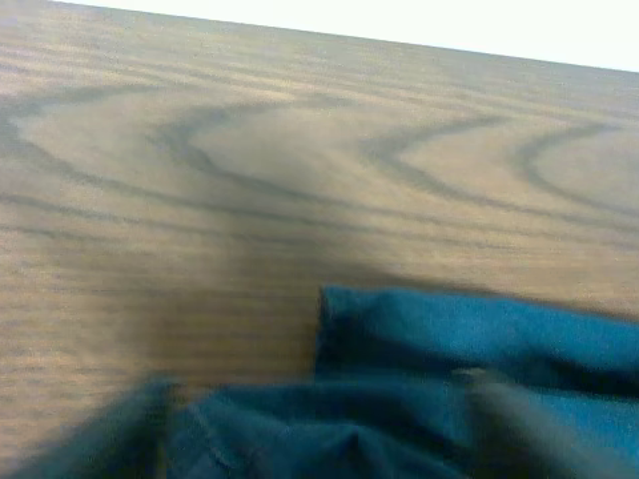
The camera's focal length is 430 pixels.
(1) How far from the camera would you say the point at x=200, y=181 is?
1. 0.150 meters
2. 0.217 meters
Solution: 2
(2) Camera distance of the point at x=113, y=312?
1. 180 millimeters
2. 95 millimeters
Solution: 1
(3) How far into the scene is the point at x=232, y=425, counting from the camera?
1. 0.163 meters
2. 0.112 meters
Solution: 1
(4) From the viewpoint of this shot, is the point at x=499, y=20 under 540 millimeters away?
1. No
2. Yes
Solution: 2
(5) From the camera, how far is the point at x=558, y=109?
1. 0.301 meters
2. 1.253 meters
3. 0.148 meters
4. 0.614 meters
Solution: 1
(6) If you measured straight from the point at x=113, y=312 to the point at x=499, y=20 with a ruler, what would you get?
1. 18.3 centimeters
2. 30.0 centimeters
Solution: 2
